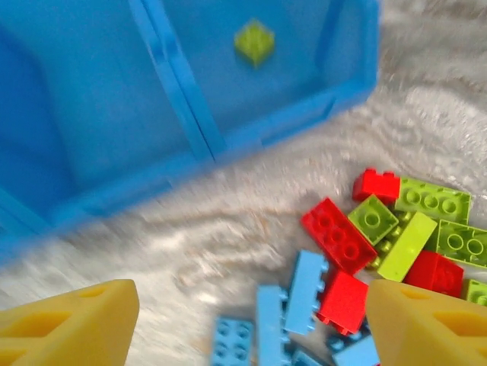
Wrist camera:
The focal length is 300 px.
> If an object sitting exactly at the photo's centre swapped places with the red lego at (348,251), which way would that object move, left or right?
right
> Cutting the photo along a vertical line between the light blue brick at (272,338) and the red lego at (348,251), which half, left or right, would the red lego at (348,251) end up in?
right
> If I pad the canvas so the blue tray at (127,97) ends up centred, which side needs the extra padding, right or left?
left
